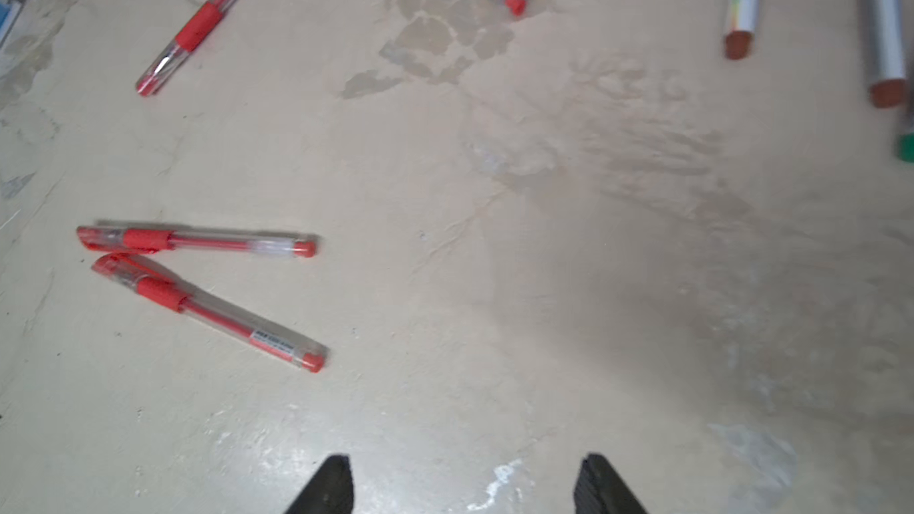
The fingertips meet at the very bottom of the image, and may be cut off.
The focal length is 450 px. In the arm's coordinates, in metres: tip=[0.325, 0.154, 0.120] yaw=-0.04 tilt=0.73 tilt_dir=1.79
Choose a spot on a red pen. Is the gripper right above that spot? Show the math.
Red pen: pixel (121, 267)
Spot straight below the gripper: (521, 417)
Gap right in the image ≈ -0.221 m
Gap up in the image ≈ 0.067 m
Image right, in the arm's axes = (cos(yaw), sin(yaw)) = (cos(-0.04), sin(-0.04)) = (0.999, -0.040)
Image up, in the arm's axes = (-sin(yaw), cos(yaw)) = (0.040, 0.999)
Move = gap right × image right + gap up × image up = -0.221 × (0.999, -0.040) + 0.067 × (0.040, 0.999) = (-0.218, 0.076) m
New position = tip + move = (0.325, 0.154) + (-0.218, 0.076) = (0.107, 0.230) m
Length of the move = √((-0.218)² + 0.076²) = 0.231 m
Lined up (within 0.02 m)? 0.231 ≥ 0.02, so no
